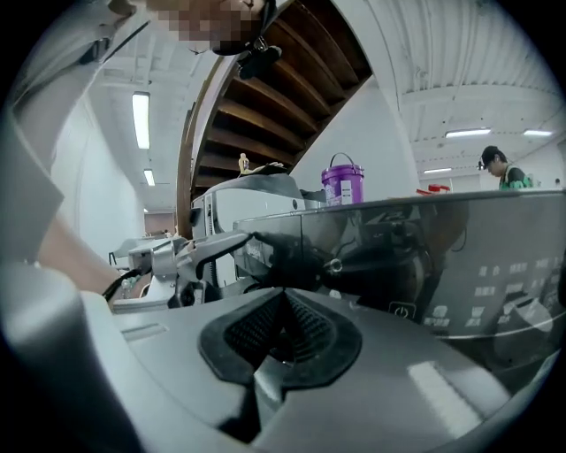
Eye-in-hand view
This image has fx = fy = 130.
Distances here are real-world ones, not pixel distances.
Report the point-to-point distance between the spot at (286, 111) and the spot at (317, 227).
58.9 in

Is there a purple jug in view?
yep

